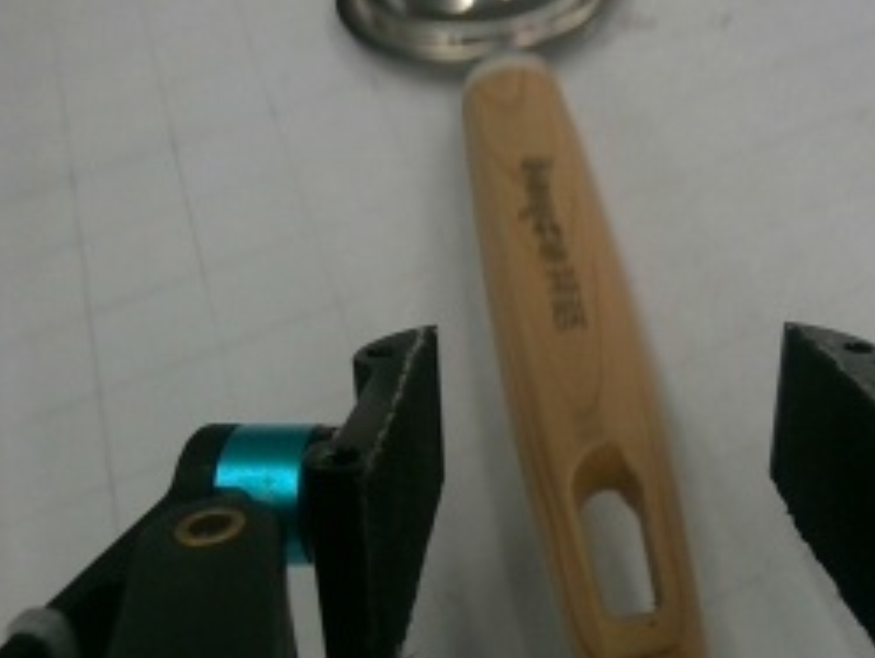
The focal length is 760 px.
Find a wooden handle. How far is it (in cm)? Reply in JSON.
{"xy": [575, 365], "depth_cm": 11.4}
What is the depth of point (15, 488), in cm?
13.3
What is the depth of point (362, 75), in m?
0.177
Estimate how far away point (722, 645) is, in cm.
11.1
